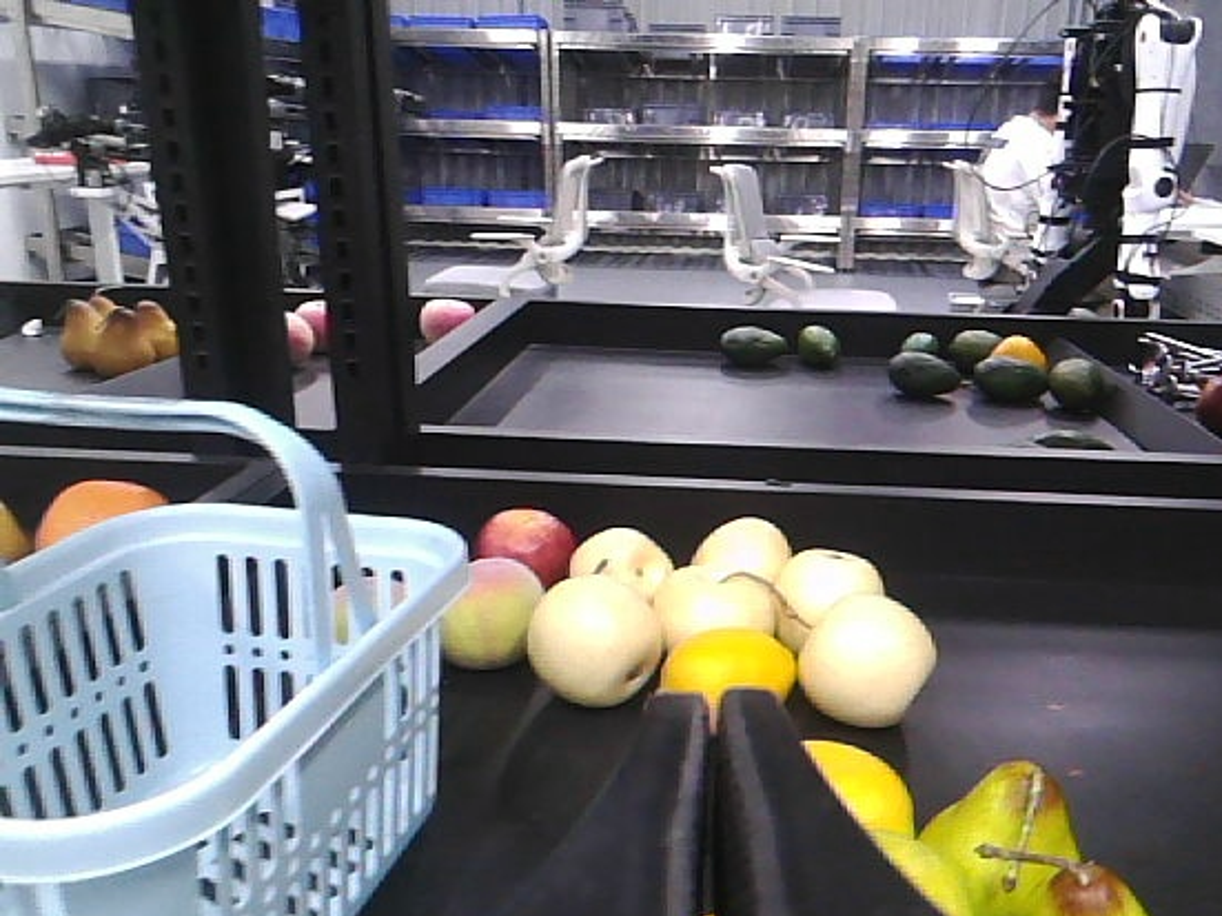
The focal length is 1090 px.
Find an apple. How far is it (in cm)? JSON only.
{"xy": [593, 633], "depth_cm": 67.1}
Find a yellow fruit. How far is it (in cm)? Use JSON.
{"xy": [721, 659], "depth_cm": 64.8}
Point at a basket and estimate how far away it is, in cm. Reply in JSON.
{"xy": [218, 775], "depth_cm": 35.1}
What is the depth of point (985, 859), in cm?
47.5
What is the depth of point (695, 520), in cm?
91.2
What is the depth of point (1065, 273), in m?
2.508
